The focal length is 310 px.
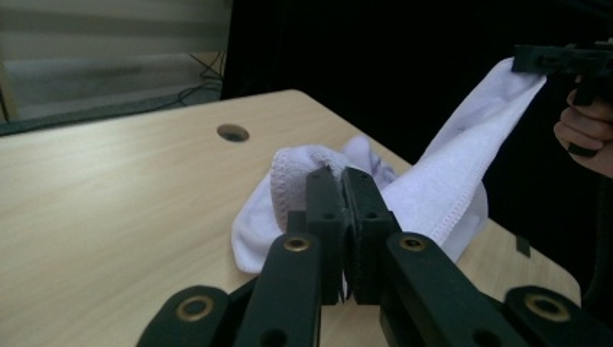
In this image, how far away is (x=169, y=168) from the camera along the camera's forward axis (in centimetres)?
37.7

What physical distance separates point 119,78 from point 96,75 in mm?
103

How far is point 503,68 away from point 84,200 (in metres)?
0.43

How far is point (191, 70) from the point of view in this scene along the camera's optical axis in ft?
6.58

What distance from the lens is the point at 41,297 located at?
231 millimetres

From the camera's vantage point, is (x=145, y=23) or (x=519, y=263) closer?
(x=519, y=263)

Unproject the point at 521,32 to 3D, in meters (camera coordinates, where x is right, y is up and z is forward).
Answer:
(0.608, 0.401, 0.882)

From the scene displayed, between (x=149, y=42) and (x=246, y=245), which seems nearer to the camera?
(x=246, y=245)

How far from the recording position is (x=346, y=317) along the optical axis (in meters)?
0.30

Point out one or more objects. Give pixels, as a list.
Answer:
- towel [447,180]

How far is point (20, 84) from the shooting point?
134.0 centimetres

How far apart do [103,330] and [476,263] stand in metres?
0.43

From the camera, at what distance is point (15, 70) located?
1.37 meters

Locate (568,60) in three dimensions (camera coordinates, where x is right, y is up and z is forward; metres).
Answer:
(0.236, 0.103, 0.281)

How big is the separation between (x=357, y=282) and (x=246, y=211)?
27.9cm

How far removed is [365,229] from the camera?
75mm

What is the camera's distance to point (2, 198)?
0.28m
